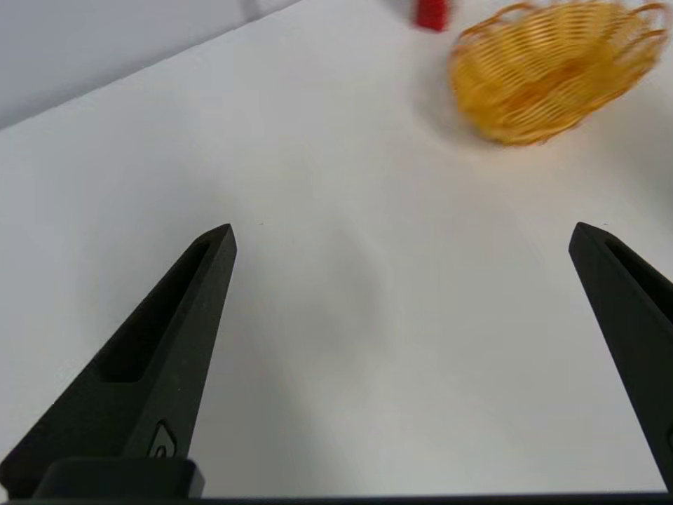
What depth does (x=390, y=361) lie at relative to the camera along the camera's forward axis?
0.292 m

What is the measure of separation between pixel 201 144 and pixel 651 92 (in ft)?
1.253

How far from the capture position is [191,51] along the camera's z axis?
0.456 metres

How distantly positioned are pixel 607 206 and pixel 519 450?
18.7 centimetres

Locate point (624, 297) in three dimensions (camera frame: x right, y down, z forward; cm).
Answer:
(6.3, 1.0, 9.3)

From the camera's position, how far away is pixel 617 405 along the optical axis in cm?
25.8

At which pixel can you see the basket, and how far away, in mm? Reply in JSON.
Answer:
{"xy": [550, 67], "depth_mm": 352}

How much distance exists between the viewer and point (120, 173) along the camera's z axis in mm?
398

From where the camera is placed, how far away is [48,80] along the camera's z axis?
17.25 inches

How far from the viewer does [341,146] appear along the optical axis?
14.83 inches

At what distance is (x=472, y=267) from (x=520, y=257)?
0.114ft

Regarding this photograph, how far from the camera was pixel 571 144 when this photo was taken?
1.130 ft

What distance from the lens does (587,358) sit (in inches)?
10.74

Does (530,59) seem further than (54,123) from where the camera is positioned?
No

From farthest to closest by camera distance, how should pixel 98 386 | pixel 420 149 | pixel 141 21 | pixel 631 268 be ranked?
pixel 141 21 → pixel 420 149 → pixel 631 268 → pixel 98 386

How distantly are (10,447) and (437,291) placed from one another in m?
0.296

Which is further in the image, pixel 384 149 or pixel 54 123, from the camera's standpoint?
pixel 54 123

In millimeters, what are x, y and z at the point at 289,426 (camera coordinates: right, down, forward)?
(-29, 109, 285)

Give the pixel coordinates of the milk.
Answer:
[430,14]
